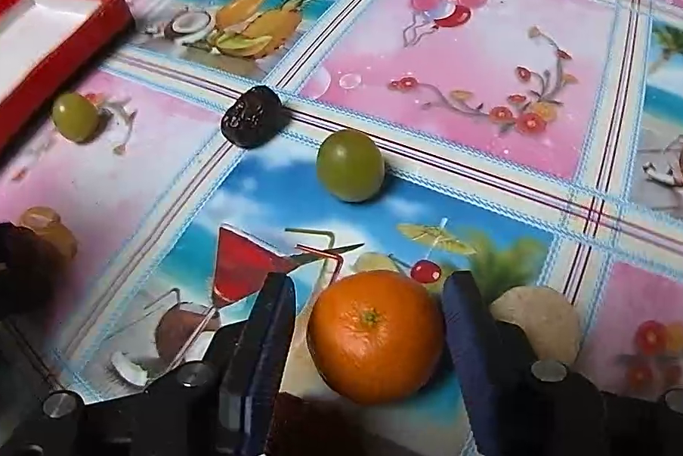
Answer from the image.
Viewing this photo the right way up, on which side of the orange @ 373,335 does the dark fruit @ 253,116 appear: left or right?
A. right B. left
B. left
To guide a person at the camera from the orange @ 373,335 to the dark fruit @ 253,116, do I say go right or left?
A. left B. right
A. left
